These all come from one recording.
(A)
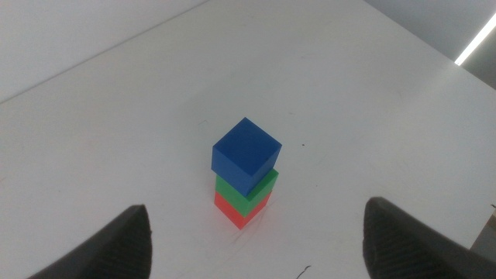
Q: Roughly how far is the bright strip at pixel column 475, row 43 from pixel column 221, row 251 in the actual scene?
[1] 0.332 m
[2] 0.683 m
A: 2
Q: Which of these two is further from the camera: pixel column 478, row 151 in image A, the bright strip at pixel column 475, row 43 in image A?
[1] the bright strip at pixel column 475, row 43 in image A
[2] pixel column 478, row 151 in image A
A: 1
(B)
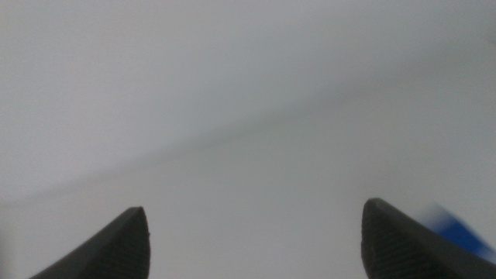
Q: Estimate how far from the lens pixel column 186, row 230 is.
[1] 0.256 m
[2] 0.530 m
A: 2
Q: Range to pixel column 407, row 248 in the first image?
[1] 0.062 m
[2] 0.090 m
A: 2
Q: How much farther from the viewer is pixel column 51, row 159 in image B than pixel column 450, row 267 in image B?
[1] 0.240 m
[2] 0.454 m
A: 2
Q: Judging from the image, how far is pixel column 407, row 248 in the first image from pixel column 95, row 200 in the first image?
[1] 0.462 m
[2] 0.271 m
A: 1
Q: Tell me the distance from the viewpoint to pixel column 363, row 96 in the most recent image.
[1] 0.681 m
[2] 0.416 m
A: 1
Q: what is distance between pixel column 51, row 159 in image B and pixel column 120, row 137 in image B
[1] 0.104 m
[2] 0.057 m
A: 1
